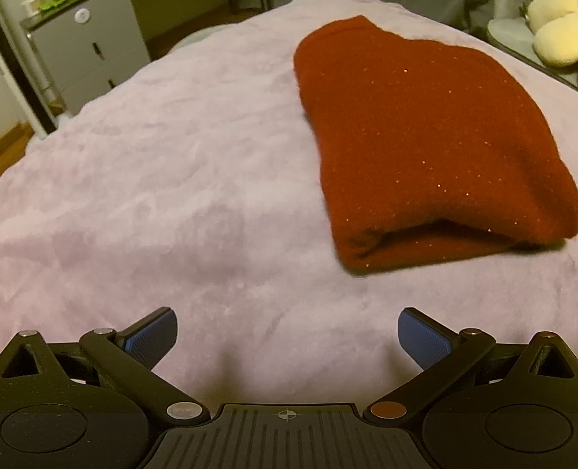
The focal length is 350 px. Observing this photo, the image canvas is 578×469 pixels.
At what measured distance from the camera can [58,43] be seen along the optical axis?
0.896 meters

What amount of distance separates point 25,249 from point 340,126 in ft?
1.054

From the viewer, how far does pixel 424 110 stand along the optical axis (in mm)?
244

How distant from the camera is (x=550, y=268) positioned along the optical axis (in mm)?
238

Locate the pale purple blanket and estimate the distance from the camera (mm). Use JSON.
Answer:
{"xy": [145, 179], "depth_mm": 320}

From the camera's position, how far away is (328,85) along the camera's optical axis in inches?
11.57

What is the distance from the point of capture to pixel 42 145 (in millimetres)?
382

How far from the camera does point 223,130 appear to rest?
354 millimetres

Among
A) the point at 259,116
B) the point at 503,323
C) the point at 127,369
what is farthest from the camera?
the point at 259,116

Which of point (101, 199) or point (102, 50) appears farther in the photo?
point (102, 50)

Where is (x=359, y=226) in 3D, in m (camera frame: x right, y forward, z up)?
(0.045, 0.218, 0.005)

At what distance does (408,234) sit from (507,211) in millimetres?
78

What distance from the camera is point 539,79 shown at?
42.0cm

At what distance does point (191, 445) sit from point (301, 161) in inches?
11.45

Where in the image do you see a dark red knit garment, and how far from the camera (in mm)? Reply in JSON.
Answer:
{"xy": [428, 143], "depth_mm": 226}

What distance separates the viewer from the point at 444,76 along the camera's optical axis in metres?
0.270

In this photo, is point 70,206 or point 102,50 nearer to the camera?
point 70,206

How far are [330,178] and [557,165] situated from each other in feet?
0.622

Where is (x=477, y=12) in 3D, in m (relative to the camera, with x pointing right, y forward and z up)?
(0.667, 0.896, 0.777)
